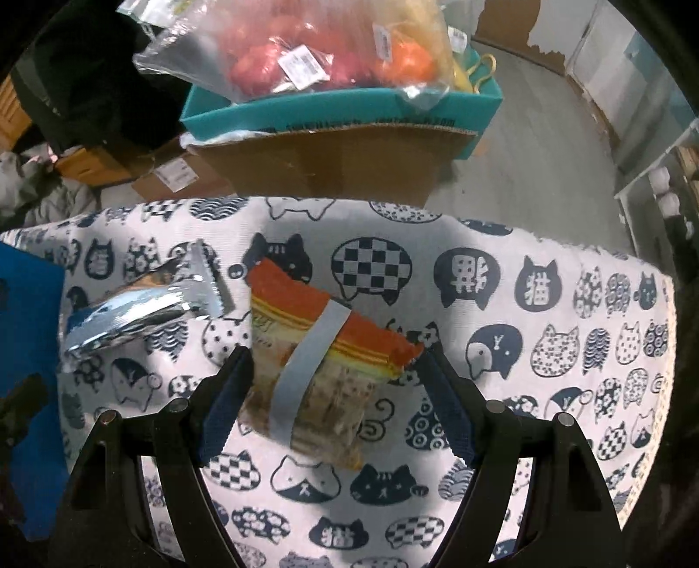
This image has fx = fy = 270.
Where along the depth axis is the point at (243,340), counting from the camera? ~5.6 inches
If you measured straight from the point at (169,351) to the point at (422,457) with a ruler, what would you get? ~6.7 inches
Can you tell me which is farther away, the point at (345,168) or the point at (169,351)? the point at (345,168)
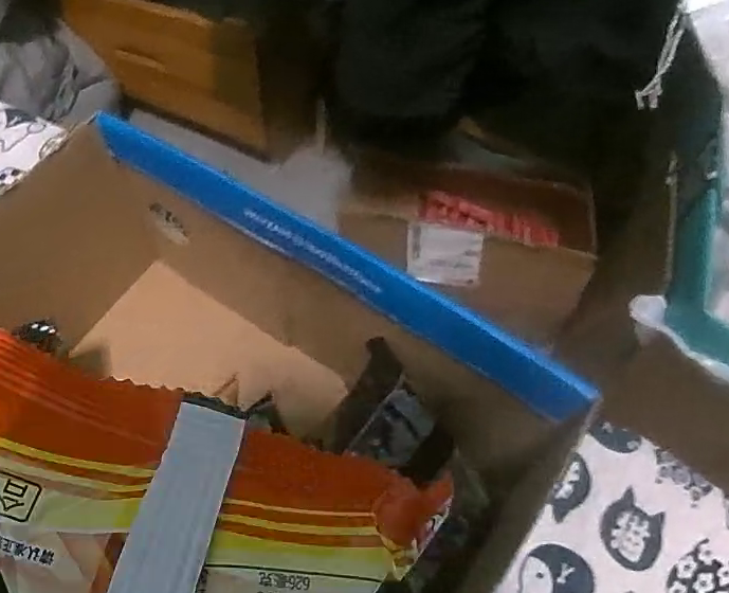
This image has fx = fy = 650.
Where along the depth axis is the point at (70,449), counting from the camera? ~3.0 inches
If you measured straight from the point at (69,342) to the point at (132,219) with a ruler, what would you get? ~2.8 inches
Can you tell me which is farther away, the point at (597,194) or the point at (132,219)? the point at (597,194)
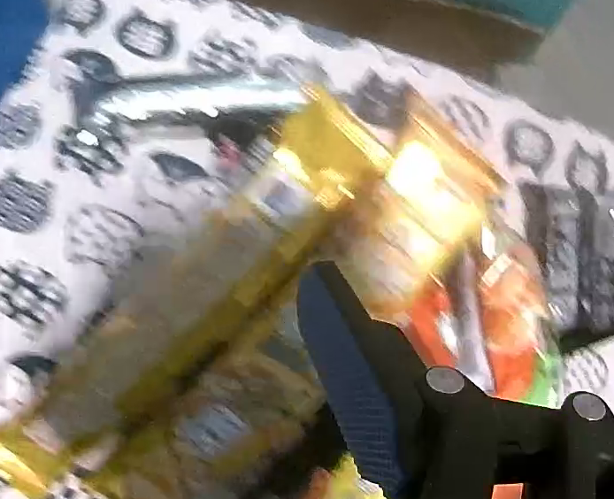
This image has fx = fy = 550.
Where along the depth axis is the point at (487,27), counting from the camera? ~19.1 inches
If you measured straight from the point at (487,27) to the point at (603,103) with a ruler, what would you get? ~22.0 inches
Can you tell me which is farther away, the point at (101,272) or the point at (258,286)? the point at (101,272)
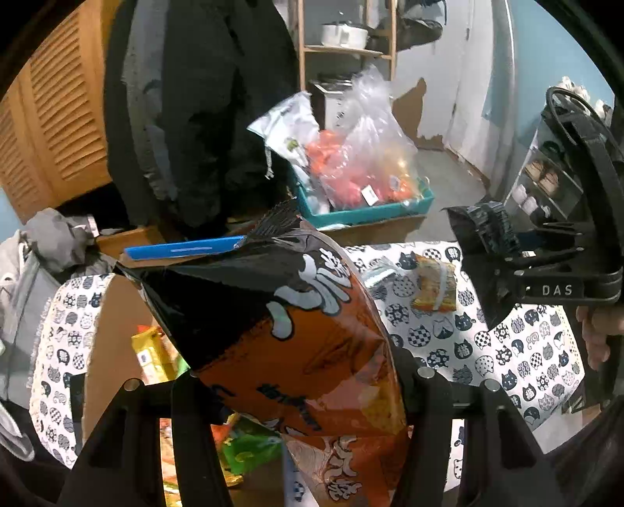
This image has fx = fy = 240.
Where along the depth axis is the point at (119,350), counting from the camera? ~8.8 inches
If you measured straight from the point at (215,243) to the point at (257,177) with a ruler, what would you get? ~14.1 inches
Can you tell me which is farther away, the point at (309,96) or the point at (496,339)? the point at (309,96)
